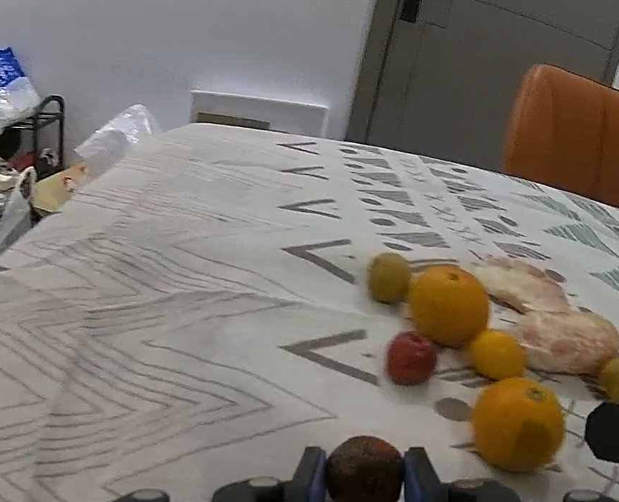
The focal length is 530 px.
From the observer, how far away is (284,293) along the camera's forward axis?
0.273 meters

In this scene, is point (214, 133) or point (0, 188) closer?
point (214, 133)

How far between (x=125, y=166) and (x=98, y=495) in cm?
31.8

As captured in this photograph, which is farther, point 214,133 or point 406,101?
point 406,101

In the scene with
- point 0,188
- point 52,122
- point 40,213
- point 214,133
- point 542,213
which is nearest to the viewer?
point 542,213

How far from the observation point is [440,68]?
5.417 ft

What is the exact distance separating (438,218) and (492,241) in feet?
0.170

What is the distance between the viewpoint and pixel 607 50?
5.182ft

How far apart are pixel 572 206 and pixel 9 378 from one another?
55.0cm

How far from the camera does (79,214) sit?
324 millimetres

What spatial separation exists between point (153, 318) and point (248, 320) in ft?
0.147

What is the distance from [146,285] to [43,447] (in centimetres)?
11.3

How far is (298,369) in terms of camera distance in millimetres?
222

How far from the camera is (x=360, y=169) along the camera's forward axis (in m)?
0.492

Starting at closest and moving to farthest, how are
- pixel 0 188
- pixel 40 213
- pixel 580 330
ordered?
pixel 580 330, pixel 0 188, pixel 40 213

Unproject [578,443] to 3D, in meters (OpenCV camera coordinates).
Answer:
(0.119, 0.083, 0.202)

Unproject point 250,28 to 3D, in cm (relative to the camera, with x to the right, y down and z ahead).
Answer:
(-20.1, -72.3, 160.5)

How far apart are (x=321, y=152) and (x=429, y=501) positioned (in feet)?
1.484

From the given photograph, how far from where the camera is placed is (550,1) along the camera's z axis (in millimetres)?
1525

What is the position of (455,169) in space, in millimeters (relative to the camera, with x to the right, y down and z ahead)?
(158, -92, 565)

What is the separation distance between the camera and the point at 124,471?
0.157 metres

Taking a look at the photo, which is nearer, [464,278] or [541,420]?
[541,420]

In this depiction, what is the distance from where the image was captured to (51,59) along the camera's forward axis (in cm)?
162.0
